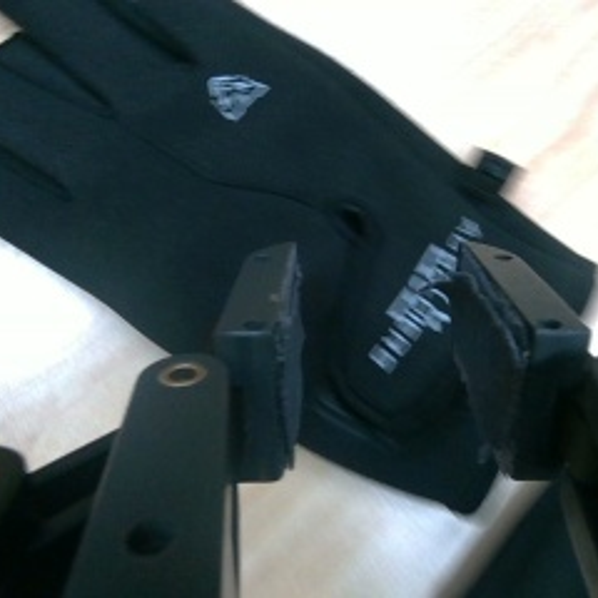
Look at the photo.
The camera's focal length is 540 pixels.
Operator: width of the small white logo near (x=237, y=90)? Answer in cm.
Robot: 1.3 cm
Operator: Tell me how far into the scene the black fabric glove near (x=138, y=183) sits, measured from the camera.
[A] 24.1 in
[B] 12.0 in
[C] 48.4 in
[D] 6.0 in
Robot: [D]
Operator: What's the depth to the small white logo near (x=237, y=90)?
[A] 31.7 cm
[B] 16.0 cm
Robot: [B]
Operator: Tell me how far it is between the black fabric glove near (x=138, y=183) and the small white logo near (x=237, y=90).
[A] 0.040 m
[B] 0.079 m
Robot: [A]
